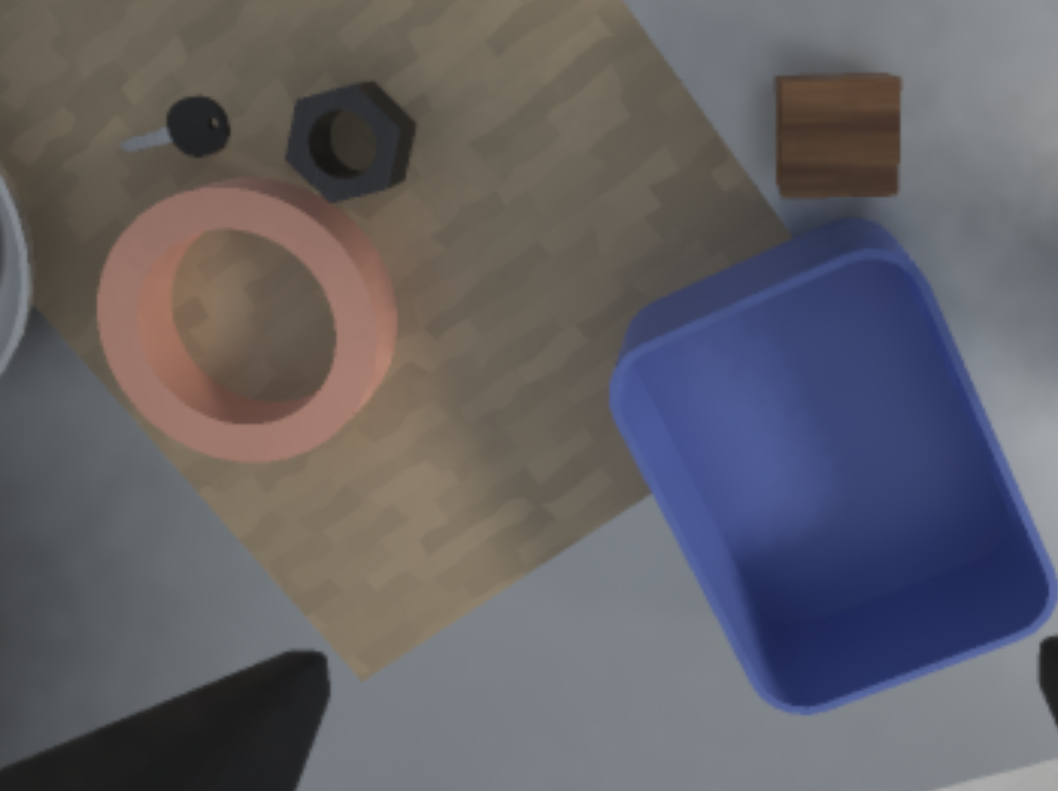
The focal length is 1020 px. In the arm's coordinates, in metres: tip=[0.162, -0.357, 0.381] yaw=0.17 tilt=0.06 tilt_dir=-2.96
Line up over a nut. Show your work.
Nut: at (322, 156)
Going straight down, the gripper lands at: (714, 174)
Gap right in the image ≈ -0.144 m
Gap up in the image ≈ 0.013 m
Image right, in the arm's axes = (cos(yaw), sin(yaw)) = (cos(0.17), sin(0.17)) = (0.986, 0.169)
Image up, in the arm's axes = (-sin(yaw), cos(yaw)) = (-0.169, 0.986)
Move = gap right × image right + gap up × image up = -0.144 × (0.986, 0.169) + 0.013 × (-0.169, 0.986) = (-0.144, -0.012) m
Target = tip + move = (0.162, -0.357) + (-0.144, -0.012) = (0.018, -0.369) m
Length of the move = √((-0.144)² + (-0.012)²) = 0.144 m
Lined up before the move (within 0.02 m)? 0.144 ≥ 0.02, so no
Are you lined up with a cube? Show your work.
Cube: at (838, 134)
Going straight down, the gripper lands at: (714, 174)
Gap right in the image ≈ 0.041 m
Gap up in the image ≈ 0.018 m
Image right, in the arm's axes = (cos(yaw), sin(yaw)) = (cos(0.17), sin(0.17)) = (0.986, 0.169)
Image up, in the arm's axes = (-sin(yaw), cos(yaw)) = (-0.169, 0.986)
Move = gap right × image right + gap up × image up = 0.041 × (0.986, 0.169) + 0.018 × (-0.169, 0.986) = (0.037, 0.025) m
Target = tip + move = (0.162, -0.357) + (0.037, 0.025) = (0.199, -0.332) m
Length of the move = √(0.037² + 0.025²) = 0.045 m
Lined up (within 0.02 m)? 0.045 ≥ 0.02, so no
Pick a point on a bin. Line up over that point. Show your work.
Bin: at (829, 471)
Going straight down, the gripper lands at: (714, 174)
Gap right in the image ≈ 0.042 m
Gap up in the image ≈ -0.117 m
Image right, in the arm's axes = (cos(yaw), sin(yaw)) = (cos(0.17), sin(0.17)) = (0.986, 0.169)
Image up, in the arm's axes = (-sin(yaw), cos(yaw)) = (-0.169, 0.986)
Move = gap right × image right + gap up × image up = 0.042 × (0.986, 0.169) + (-0.117) × (-0.169, 0.986) = (0.061, -0.108) m
Target = tip + move = (0.162, -0.357) + (0.061, -0.108) = (0.223, -0.465) m
Length of the move = √(0.061² + (-0.108)²) = 0.124 m
Lined up before the move (within 0.02 m)? 0.124 ≥ 0.02, so no
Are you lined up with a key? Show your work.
Key: at (189, 128)
Going straight down, the gripper lands at: (714, 174)
Gap right in the image ≈ -0.197 m
Gap up in the image ≈ 0.023 m
Image right, in the arm's axes = (cos(yaw), sin(yaw)) = (cos(0.17), sin(0.17)) = (0.986, 0.169)
Image up, in the arm's axes = (-sin(yaw), cos(yaw)) = (-0.169, 0.986)
Move = gap right × image right + gap up × image up = -0.197 × (0.986, 0.169) + 0.023 × (-0.169, 0.986) = (-0.198, -0.011) m
Target = tip + move = (0.162, -0.357) + (-0.198, -0.011) = (-0.036, -0.368) m
Length of the move = √((-0.198)² + (-0.011)²) = 0.198 m
Lined up (within 0.02 m)? 0.198 ≥ 0.02, so no
